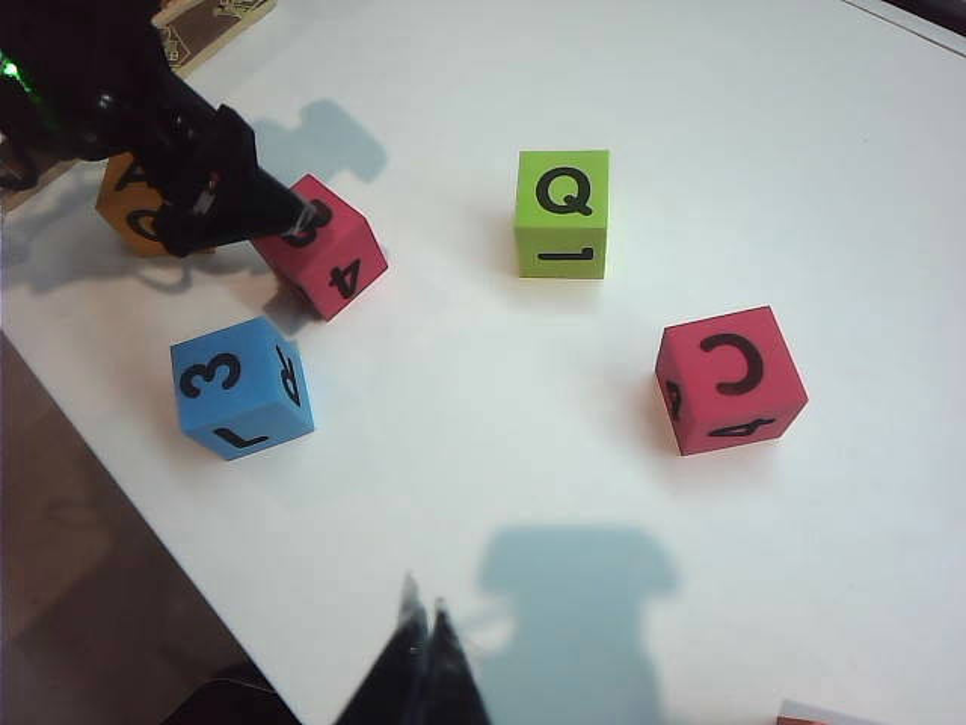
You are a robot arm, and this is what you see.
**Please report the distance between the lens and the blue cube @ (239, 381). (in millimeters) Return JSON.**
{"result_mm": 341}

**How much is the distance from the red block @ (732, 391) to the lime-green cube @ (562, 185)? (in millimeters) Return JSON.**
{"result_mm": 143}

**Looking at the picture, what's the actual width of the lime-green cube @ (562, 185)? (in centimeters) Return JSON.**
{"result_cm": 4.8}

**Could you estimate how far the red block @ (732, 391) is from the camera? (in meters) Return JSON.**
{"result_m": 0.311}

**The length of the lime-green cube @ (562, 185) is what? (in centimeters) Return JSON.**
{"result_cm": 6.9}

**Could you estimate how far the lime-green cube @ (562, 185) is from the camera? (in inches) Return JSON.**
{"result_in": 14.6}

